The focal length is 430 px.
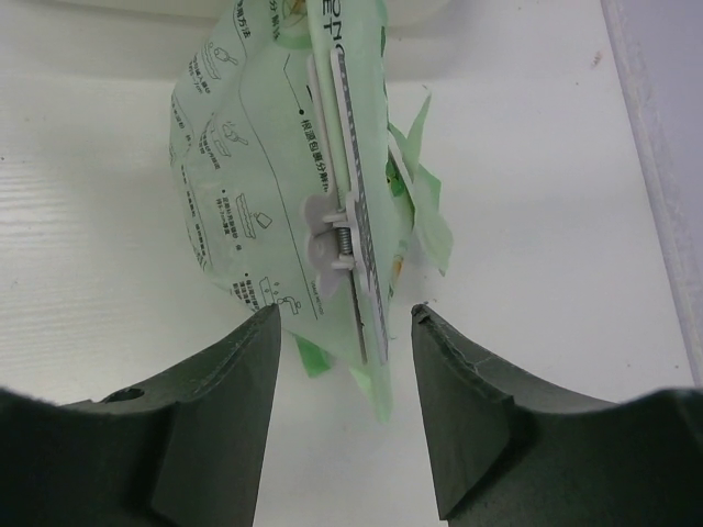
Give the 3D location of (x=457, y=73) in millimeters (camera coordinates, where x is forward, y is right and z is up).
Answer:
(451, 112, 203)

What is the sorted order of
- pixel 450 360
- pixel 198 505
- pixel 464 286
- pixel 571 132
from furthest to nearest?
1. pixel 571 132
2. pixel 464 286
3. pixel 450 360
4. pixel 198 505

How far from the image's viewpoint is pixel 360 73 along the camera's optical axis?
0.183m

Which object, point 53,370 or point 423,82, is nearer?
point 53,370

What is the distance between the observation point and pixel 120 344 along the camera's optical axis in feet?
0.971

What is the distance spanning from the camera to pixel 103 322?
11.59 inches

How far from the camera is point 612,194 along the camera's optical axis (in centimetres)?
50.8

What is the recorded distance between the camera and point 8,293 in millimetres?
277

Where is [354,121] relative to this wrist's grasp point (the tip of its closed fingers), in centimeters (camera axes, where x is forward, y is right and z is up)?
(3.3, 0.3, 7.8)

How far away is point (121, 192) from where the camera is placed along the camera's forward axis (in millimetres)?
311

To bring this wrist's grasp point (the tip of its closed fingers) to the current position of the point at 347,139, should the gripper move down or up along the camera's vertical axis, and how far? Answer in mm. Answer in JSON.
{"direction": "up", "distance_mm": 69}

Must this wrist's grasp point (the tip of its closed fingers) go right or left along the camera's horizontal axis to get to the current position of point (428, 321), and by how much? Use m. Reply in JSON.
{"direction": "right", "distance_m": 0.025}

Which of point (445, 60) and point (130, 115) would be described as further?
point (445, 60)

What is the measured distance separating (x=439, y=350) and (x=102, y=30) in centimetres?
36.5

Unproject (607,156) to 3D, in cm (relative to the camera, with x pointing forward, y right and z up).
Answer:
(51.7, 31.2, 13.2)

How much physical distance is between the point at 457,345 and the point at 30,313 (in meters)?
0.295

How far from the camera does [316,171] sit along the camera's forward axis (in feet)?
0.693

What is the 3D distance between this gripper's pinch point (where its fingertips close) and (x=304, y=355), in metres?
0.201

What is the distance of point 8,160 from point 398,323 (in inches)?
12.33

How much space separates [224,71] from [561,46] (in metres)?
0.470

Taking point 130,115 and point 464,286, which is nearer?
point 130,115

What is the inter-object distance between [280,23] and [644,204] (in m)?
0.519

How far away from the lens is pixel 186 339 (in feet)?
1.023

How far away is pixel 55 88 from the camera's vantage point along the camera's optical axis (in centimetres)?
30.6

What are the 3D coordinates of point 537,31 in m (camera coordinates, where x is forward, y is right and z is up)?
(0.507, 0.222, 0.279)

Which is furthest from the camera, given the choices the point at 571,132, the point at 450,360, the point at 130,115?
the point at 571,132

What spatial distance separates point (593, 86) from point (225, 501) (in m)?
0.612
